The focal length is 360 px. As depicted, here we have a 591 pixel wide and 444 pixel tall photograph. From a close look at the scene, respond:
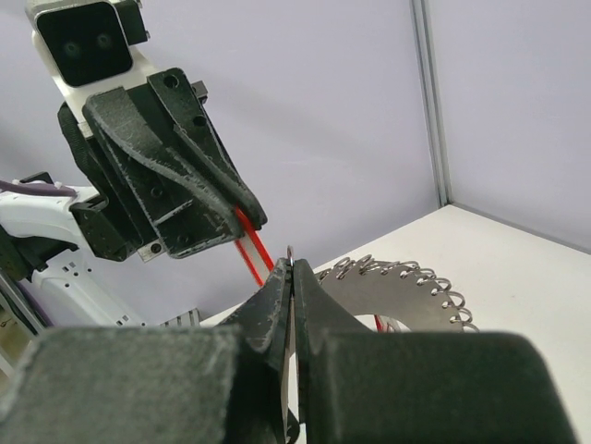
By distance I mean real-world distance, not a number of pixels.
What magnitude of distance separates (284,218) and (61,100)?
1.634 ft

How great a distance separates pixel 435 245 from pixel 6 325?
115.93 inches

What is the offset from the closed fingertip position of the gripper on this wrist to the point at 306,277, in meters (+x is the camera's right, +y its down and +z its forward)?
(0.005, 0.000, -0.029)

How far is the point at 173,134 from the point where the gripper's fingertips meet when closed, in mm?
109

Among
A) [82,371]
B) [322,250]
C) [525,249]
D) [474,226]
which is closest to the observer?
[82,371]

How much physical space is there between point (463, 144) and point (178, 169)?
836 mm

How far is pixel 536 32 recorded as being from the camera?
1.976ft

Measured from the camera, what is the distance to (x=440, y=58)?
0.819 meters

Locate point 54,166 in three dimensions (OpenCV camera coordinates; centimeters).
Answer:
(-45.4, -10.9, 66.4)

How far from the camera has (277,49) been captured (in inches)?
28.97

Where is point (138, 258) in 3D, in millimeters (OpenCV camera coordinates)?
(-341, 73, 768)

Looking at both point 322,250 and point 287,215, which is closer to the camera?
point 287,215

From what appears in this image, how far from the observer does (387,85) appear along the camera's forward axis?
84.6 centimetres

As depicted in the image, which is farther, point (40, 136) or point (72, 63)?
point (40, 136)

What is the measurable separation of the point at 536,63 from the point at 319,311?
74.0 cm

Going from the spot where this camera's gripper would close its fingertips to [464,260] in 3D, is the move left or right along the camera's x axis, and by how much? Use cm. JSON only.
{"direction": "right", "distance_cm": 34.3}

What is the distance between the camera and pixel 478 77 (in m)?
0.742

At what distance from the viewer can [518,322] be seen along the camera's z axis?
557 mm

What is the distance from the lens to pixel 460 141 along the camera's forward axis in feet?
2.827

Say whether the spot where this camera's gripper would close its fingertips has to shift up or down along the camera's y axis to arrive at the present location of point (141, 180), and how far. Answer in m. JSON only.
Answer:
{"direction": "up", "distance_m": 0.041}

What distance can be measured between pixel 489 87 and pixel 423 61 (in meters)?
0.186

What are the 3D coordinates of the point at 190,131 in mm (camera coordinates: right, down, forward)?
(-58, -50, 195)

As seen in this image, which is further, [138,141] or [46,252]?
[46,252]

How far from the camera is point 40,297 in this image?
2.364 feet

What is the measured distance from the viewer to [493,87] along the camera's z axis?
28.29 inches

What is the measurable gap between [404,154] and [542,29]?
15.14 inches

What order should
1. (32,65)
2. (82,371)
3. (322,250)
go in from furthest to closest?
(322,250), (32,65), (82,371)
